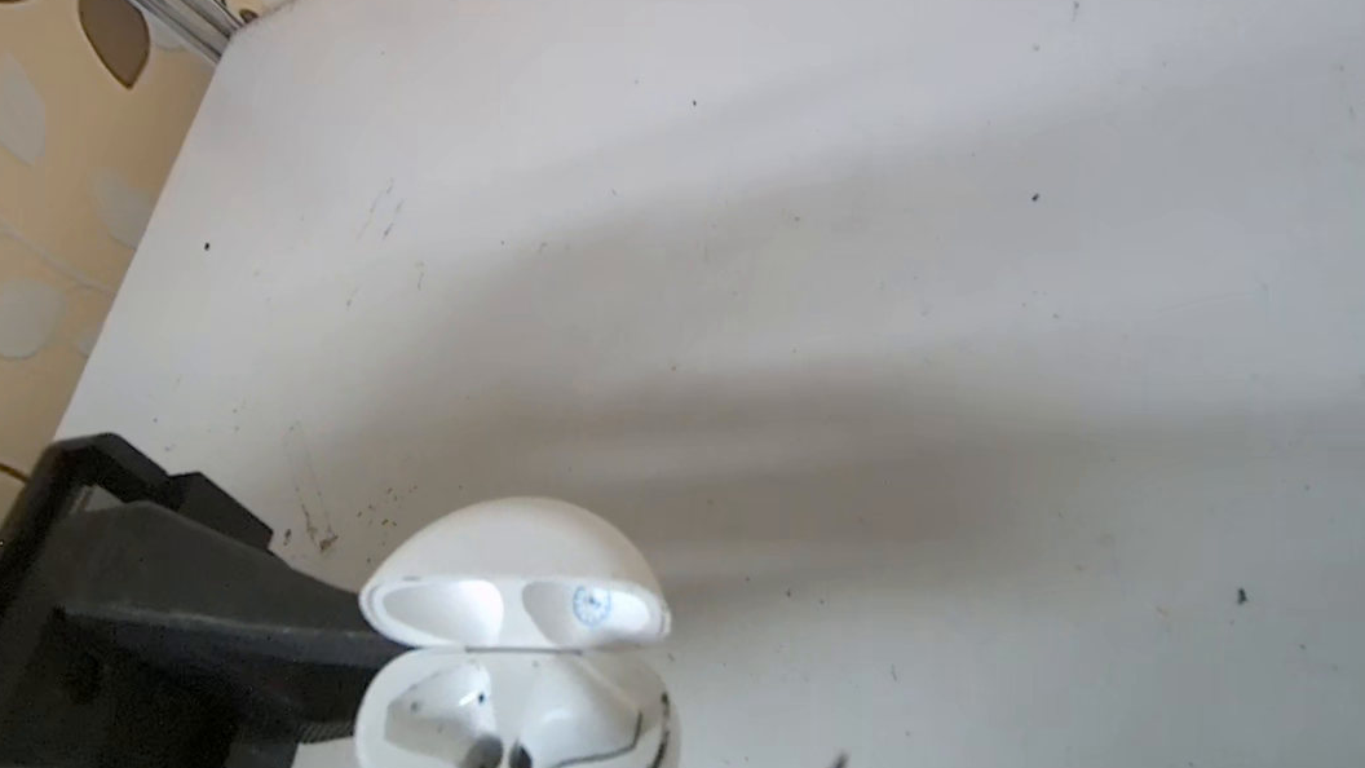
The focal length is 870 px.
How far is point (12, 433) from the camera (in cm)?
65.6
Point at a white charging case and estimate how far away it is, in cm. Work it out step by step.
Location: (525, 705)
Opposite edges: (395, 660), (657, 674)
Size in pixels = √((657 - 395)² + (674 - 660)²) = 262 px
Real size ≈ 4.1 cm
Distance from the camera = focal length × real size / size in pixels = 870 × 4.1 / 262 = 13.6 cm
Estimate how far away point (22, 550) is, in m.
0.16
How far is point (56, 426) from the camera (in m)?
0.68
